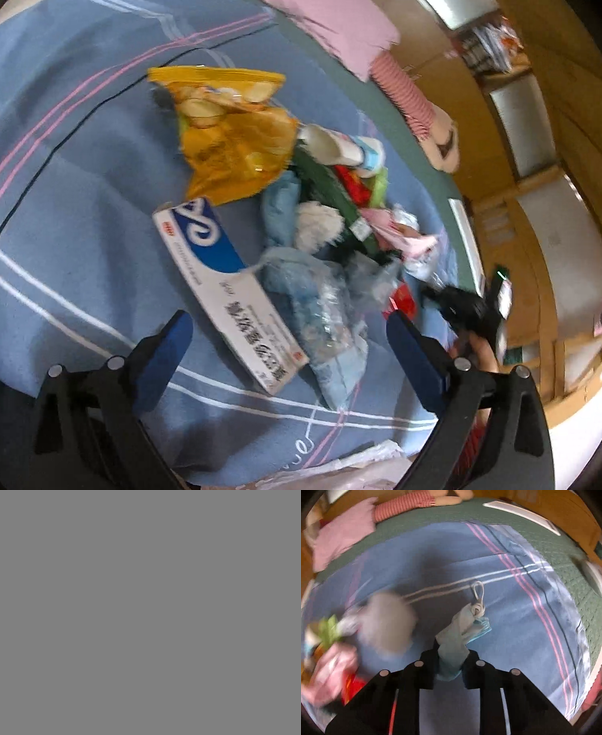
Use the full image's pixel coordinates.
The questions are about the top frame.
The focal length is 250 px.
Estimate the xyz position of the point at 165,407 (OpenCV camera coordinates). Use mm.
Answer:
(-80, 98, 108)

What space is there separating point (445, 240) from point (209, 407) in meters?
0.668

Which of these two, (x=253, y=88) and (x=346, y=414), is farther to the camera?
(x=346, y=414)

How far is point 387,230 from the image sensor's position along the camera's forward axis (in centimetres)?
21.8

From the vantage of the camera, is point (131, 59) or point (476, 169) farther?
point (476, 169)

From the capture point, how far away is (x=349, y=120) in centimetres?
42.4

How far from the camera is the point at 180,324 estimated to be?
0.097m

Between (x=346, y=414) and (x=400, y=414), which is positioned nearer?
(x=346, y=414)

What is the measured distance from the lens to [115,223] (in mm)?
121

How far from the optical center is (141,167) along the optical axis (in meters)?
0.143

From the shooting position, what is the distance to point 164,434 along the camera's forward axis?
10.1 centimetres

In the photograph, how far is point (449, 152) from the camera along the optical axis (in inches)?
36.49

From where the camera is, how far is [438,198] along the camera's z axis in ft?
2.531

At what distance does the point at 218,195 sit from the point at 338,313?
128mm

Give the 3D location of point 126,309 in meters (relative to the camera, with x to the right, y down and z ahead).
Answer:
(-0.099, 0.037, 0.112)

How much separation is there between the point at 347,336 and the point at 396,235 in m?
0.099

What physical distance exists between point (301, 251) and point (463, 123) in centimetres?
151.6
